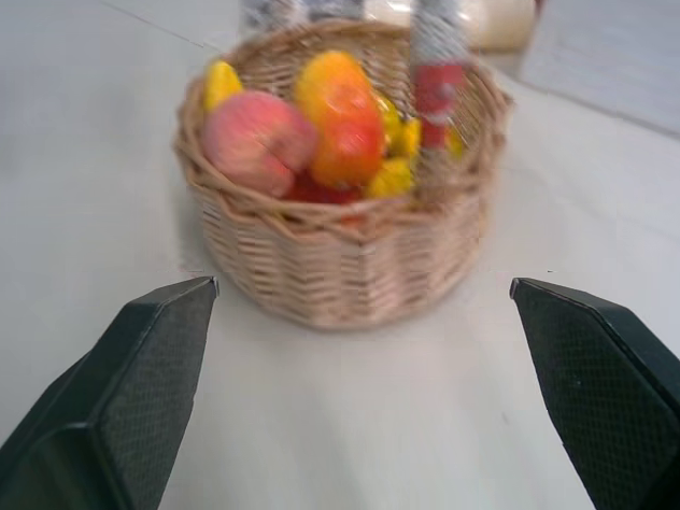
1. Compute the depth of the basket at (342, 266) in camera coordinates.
7.9 inches
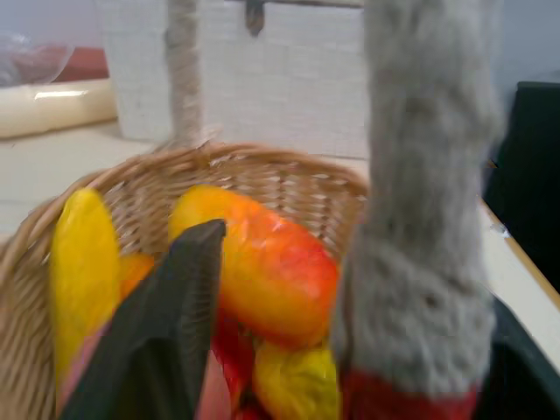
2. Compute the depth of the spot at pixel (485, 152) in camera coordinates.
2.2 inches
